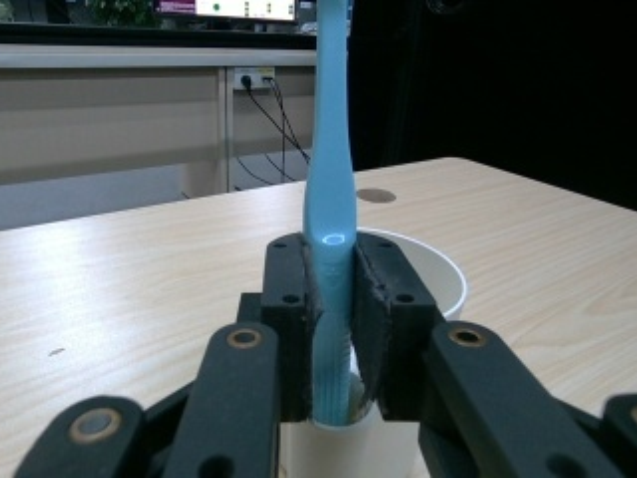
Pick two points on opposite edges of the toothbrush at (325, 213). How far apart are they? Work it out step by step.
Physical size ≈ 1.2 cm
Endpoints: (302, 214), (356, 212)
Size in the image = √((356 - 302)² + (214 - 212)²) = 54 px
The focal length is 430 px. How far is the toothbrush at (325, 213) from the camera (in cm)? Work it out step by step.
Distance from the camera = focal length × physical size / size in the image = 430 × 1.2 / 54 = 9.6 cm
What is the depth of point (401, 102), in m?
1.42
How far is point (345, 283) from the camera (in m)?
0.10
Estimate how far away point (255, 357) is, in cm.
6.6
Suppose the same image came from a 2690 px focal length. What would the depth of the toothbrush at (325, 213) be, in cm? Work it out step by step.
Distance from the camera = focal length × physical size / size in the image = 2690 × 1.2 / 54 = 59.8 cm
